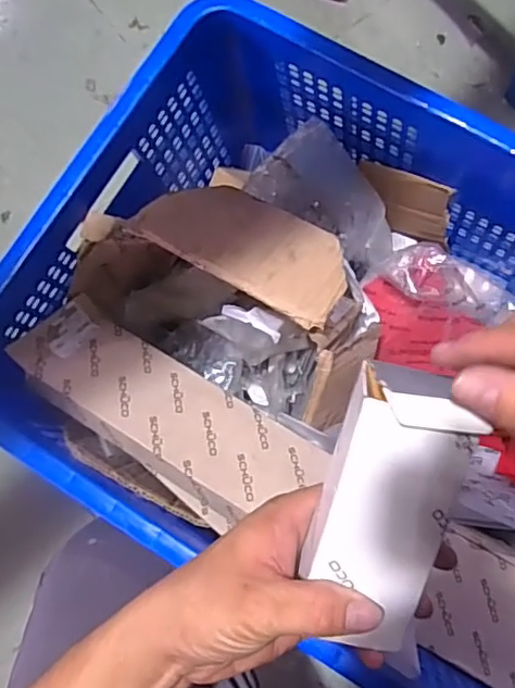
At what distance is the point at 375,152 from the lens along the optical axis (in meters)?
0.60

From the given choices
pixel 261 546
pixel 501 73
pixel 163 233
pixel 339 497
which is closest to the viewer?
pixel 339 497

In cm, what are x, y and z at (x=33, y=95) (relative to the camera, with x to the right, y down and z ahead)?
(-30.9, -35.0, 91.3)

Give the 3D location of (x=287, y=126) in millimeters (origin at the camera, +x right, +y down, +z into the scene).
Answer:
(35, -231, 652)

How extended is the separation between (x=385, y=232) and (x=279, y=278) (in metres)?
0.19

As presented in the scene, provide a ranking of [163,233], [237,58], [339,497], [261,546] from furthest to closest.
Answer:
[237,58]
[163,233]
[261,546]
[339,497]

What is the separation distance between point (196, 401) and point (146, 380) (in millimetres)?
46

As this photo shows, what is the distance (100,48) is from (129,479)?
679mm

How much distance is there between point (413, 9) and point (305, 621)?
2.842ft

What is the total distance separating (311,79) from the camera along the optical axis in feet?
1.82

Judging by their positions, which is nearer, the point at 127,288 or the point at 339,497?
the point at 339,497

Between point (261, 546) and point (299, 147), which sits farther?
point (299, 147)

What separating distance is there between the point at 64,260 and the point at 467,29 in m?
0.65

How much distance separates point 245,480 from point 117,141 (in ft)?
0.99

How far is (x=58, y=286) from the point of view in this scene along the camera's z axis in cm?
56.4

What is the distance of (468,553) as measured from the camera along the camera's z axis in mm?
528

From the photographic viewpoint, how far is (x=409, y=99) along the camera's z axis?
19.40 inches

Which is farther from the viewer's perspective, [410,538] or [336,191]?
[336,191]

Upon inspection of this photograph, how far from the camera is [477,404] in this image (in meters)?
0.23

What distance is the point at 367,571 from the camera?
11.37 inches

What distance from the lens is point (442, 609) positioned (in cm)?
52.7

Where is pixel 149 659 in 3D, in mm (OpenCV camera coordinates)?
(-53, 160, 316)

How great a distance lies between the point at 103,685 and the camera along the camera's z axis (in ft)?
1.04
